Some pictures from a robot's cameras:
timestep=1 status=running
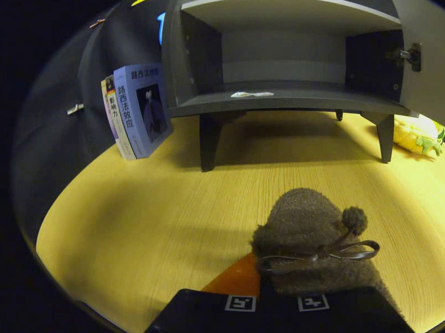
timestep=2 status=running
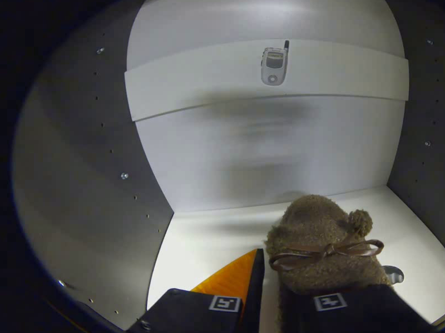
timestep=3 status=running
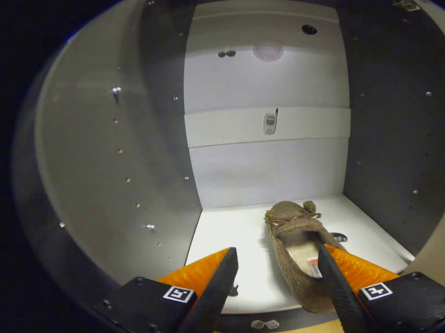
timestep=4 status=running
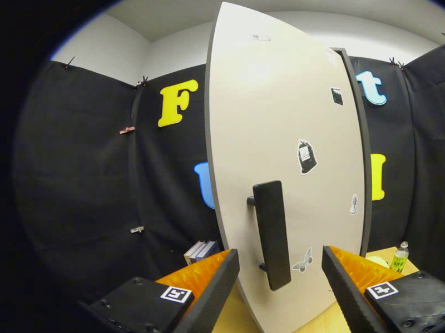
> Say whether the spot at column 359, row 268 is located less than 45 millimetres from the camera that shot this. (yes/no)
no
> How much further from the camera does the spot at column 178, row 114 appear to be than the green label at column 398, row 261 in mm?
678 millimetres
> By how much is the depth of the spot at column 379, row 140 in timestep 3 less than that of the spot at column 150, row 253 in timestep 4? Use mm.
779 millimetres
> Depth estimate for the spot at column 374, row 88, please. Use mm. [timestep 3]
201 millimetres
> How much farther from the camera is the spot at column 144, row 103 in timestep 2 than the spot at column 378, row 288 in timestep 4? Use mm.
134 millimetres
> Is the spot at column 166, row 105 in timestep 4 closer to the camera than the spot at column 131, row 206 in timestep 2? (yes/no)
no
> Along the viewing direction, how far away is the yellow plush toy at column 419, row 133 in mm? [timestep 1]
196 millimetres
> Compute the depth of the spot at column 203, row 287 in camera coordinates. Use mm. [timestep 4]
87 millimetres
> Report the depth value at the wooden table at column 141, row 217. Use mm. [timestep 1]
232 millimetres
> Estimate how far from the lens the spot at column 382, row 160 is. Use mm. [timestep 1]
238 millimetres
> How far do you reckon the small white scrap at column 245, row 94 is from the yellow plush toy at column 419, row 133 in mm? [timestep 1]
356 millimetres
